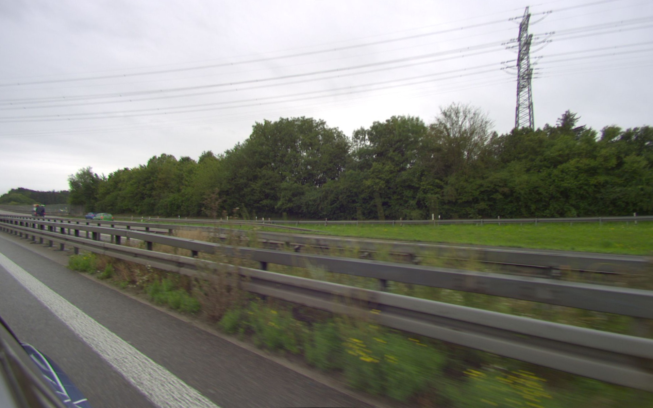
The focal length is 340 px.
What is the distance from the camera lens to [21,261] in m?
10.1

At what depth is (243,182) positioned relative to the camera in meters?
57.6

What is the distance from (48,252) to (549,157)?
4186 centimetres

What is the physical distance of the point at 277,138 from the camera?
60089 millimetres

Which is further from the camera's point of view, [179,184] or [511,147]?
[179,184]

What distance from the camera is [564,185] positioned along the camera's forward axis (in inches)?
1323

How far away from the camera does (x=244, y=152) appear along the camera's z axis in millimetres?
58599

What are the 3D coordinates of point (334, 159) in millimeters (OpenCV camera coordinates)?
(2106, -6938, 56256)

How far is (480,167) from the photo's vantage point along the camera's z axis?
130 ft

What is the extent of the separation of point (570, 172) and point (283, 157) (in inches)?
1601

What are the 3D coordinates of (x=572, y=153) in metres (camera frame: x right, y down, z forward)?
(26.21, -5.01, 35.47)

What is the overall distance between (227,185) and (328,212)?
1948 centimetres

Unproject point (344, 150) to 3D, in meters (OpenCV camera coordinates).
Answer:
(3.87, -8.60, 57.04)

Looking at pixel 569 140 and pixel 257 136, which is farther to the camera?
pixel 257 136

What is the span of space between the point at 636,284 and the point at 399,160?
4295 centimetres

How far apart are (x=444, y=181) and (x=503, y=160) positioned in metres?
7.35

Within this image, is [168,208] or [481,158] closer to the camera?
[481,158]

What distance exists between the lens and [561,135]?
3966 cm

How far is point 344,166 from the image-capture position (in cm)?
5595

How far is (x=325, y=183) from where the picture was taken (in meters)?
55.1

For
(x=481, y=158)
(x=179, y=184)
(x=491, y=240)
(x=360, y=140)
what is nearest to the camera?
(x=491, y=240)

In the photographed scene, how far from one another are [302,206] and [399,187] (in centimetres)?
1549

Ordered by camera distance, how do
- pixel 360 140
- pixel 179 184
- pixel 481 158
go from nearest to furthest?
pixel 481 158 < pixel 360 140 < pixel 179 184
